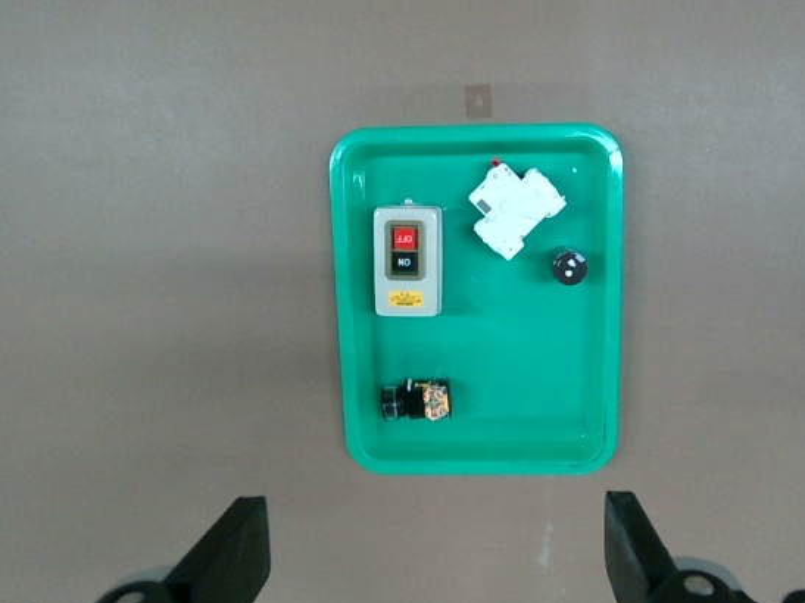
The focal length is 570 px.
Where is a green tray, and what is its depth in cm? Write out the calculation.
Location: (524, 344)
Endpoints: (476, 127), (476, 472)
Apparent size = 472 - 127 = 345 px
Actual size ≈ 33.0 cm
Depth = focal length * actual size / apparent size = 570 * 33.0 / 345 = 54.5 cm
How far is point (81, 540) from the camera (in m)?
0.624
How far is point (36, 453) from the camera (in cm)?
60.8
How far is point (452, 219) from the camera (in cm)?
54.3
